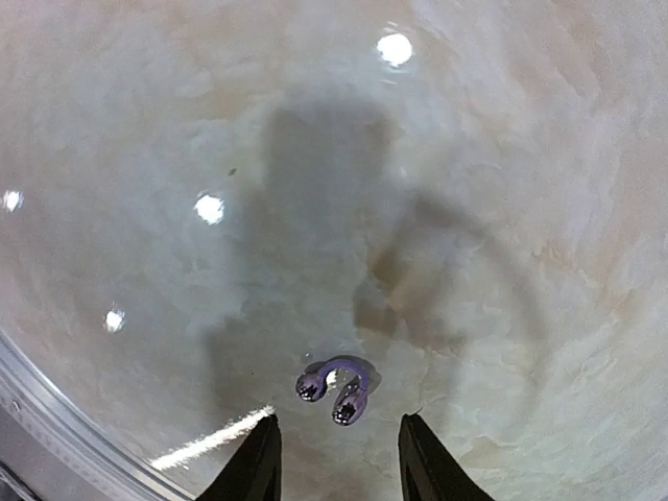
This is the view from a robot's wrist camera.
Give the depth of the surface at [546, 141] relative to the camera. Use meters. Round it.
Roughly 0.10 m.
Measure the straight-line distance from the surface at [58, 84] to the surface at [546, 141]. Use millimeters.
I'd say 180 mm.
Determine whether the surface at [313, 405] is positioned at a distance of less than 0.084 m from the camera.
No.
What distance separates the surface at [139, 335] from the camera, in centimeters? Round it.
Depth: 14 cm.
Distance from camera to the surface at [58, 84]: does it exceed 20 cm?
No.
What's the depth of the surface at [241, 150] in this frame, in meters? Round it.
It's about 0.11 m away.
